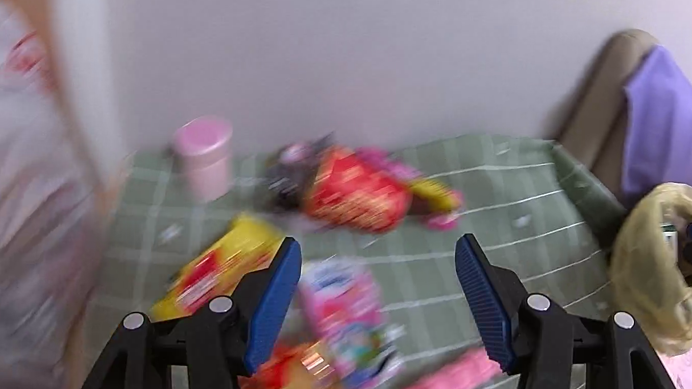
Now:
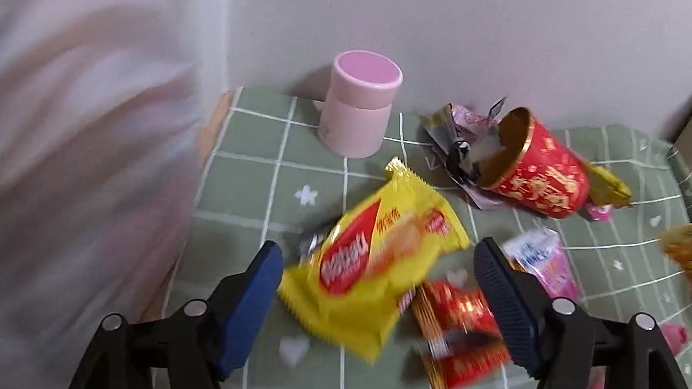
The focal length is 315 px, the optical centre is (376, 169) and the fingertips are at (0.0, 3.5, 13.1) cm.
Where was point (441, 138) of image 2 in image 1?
[277, 176]
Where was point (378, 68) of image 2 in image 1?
[208, 134]
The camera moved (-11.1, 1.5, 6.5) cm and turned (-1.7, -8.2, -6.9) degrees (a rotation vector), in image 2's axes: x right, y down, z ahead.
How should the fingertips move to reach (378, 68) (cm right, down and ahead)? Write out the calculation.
Same point in image 1: (208, 134)
Lens distortion: too large to triangulate
Depth ≈ 21.2 cm
Right of the camera ≈ 0.2 cm
Down from the camera ≈ -7.0 cm
Offset = (right, down, depth) − fingertips = (0.2, -7.0, 21.2) − (0.0, 3.5, 13.1) = (0.2, -10.5, 8.1) cm
Is that point where the fingertips would close? no
